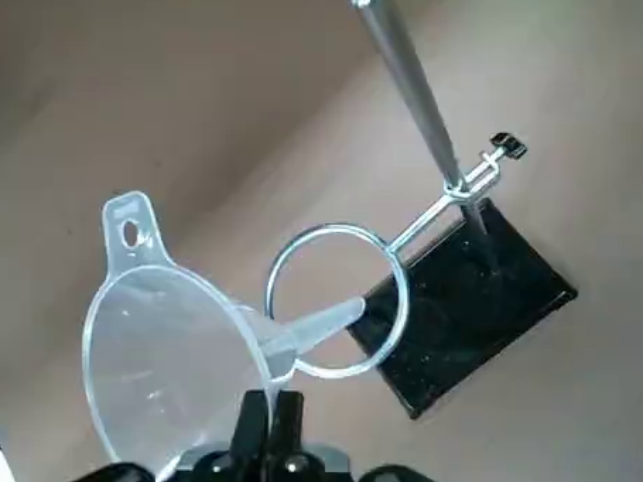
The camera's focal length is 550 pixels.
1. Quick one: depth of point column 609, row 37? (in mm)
585 millimetres.
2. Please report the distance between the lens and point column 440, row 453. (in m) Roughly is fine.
0.56 metres.
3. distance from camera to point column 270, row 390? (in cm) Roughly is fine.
16 centimetres.
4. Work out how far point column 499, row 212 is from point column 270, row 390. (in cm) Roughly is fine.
48 centimetres.
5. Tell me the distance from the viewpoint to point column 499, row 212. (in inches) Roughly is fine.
23 inches.
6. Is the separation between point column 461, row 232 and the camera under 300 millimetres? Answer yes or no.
No.
